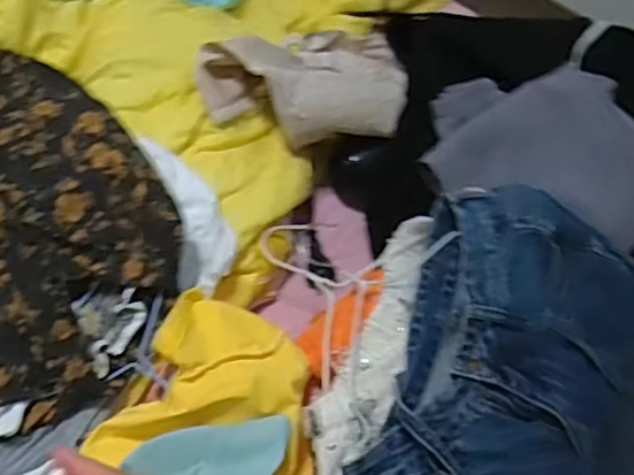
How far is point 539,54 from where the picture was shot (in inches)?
37.01

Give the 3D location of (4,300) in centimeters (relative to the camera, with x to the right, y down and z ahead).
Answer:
(-30.3, 6.1, 65.9)

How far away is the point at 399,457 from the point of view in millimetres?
617

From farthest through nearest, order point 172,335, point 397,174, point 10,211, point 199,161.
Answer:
point 397,174
point 199,161
point 10,211
point 172,335

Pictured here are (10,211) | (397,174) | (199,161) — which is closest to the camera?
(10,211)

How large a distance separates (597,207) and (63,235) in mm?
593

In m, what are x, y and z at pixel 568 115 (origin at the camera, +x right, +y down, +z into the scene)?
(0.295, -0.144, 0.863)

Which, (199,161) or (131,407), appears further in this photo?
(199,161)

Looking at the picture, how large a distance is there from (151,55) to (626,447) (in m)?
0.714

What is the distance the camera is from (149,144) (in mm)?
732

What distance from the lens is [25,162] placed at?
2.352ft

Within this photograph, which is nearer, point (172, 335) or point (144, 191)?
point (172, 335)

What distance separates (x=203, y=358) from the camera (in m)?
0.627

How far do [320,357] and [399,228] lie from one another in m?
0.169

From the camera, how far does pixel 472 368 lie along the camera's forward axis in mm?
665

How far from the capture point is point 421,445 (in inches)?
24.38

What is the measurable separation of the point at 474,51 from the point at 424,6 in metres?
0.136

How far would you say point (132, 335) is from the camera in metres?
0.663

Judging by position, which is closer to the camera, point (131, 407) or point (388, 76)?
point (131, 407)

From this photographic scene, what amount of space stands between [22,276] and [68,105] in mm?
207

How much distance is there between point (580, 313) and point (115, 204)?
48.5 centimetres

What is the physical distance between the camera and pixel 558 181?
0.856 m

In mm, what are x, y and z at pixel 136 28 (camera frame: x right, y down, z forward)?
(-212, -246, 815)
